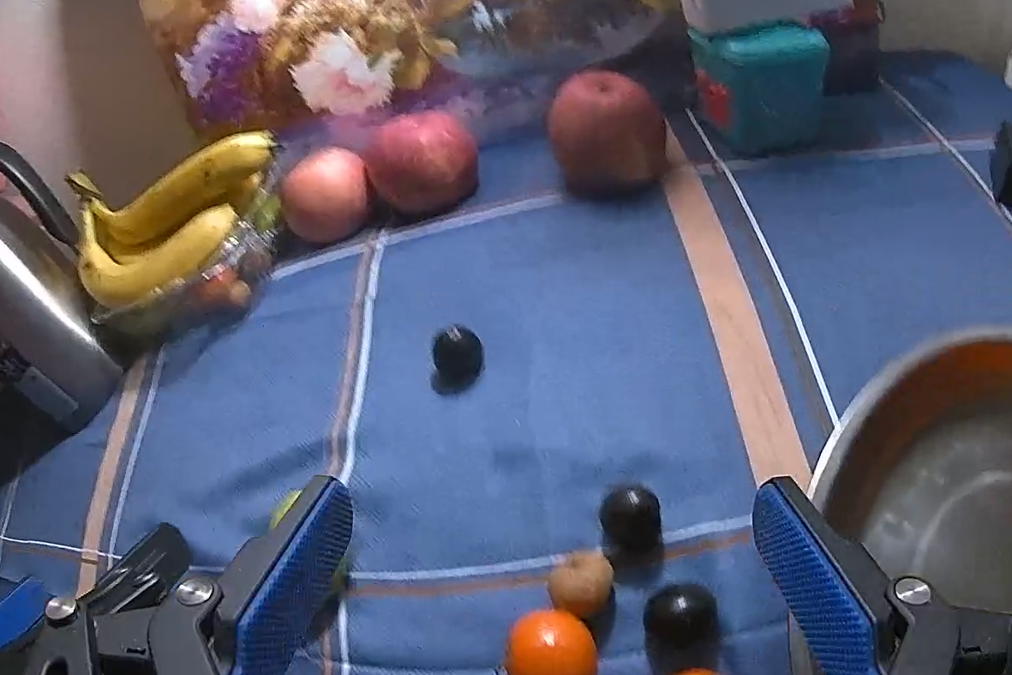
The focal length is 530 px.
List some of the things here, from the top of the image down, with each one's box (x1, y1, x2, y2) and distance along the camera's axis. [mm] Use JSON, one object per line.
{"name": "teal plastic box", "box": [690, 23, 829, 156], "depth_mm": 286}
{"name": "red apple", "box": [548, 70, 667, 196], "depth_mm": 291}
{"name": "red apple", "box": [364, 111, 478, 217], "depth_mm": 322}
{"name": "yellow banana", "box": [66, 132, 276, 248], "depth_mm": 303}
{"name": "red apple", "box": [279, 148, 369, 244], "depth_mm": 333}
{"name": "yellow banana", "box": [83, 172, 265, 264], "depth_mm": 333}
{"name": "yellow banana", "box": [78, 201, 237, 308], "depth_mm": 301}
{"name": "black round fruit", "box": [432, 325, 484, 386], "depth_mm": 258}
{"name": "black round fruit", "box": [599, 485, 662, 552], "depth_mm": 187}
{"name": "black round fruit", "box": [644, 584, 719, 648], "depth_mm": 161}

